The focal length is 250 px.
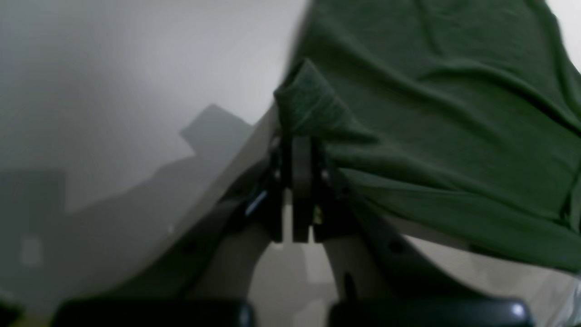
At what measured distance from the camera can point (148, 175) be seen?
0.562ft

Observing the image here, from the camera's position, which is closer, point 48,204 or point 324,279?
point 48,204

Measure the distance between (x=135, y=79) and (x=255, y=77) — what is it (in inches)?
3.18

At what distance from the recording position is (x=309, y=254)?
21.3 cm

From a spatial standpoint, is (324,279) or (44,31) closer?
(44,31)

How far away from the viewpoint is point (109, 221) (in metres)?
0.167

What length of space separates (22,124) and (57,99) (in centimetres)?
2.5

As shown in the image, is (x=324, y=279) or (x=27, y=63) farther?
(x=324, y=279)

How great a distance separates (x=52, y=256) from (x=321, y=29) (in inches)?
9.92

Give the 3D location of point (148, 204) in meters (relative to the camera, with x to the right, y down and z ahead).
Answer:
(-0.104, 0.027, 0.173)

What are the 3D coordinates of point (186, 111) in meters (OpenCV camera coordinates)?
(-0.077, -0.039, 0.175)

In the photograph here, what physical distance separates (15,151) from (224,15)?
6.30 inches

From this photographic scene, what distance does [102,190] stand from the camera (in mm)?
164

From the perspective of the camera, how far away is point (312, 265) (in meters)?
0.215

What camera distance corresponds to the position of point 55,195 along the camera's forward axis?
0.157m

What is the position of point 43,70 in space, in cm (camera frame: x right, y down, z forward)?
(-15.5, -5.9, 14.9)

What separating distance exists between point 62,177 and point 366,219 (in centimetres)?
19.1

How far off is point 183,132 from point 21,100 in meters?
0.094

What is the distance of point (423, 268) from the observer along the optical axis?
5.6 centimetres

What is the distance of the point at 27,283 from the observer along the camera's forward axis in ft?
0.514

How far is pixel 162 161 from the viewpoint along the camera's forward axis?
6.82 inches
